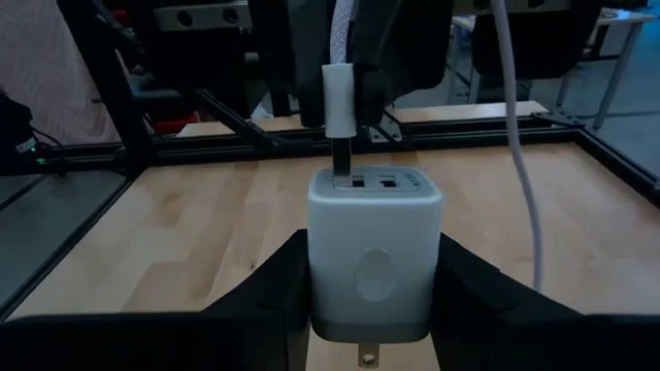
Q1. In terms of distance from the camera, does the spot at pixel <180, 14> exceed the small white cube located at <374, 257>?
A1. Yes

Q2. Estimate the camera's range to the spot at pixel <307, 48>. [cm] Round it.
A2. 9 centimetres

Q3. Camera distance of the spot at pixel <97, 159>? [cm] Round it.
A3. 58 centimetres

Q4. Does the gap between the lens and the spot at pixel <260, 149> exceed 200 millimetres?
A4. Yes

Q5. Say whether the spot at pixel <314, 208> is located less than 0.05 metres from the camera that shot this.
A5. No

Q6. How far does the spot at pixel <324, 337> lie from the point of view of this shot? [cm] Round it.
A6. 8 centimetres

